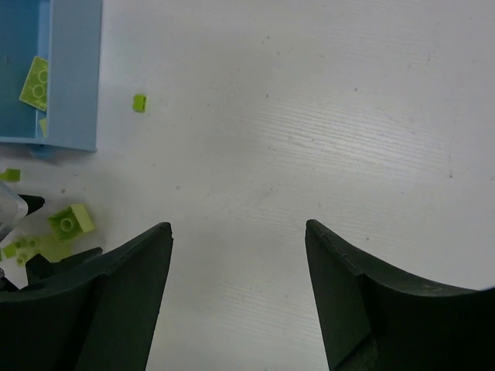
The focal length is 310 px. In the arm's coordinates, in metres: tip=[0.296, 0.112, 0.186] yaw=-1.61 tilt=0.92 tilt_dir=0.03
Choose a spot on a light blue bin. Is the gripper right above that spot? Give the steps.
Light blue bin: at (59, 31)
Where the gripper would land: (259, 213)
Gap right in the image ≈ -0.165 m
Gap up in the image ≈ 0.161 m
Image right, in the arm's axes = (cos(yaw), sin(yaw)) = (cos(-1.61), sin(-1.61)) = (-0.039, -0.999)
Image up, in the arm's axes = (-sin(yaw), cos(yaw)) = (0.999, -0.039)
Move = gap right * image right + gap up * image up = -0.165 * (-0.039, -0.999) + 0.161 * (0.999, -0.039) = (0.167, 0.159) m
New position = tip + move = (0.296, 0.112) + (0.167, 0.159) = (0.463, 0.271) m
Distance to move = sqrt(0.167^2 + 0.159^2) = 0.231 m
Lined up (within 0.02 m)? 0.231 >= 0.02, so no
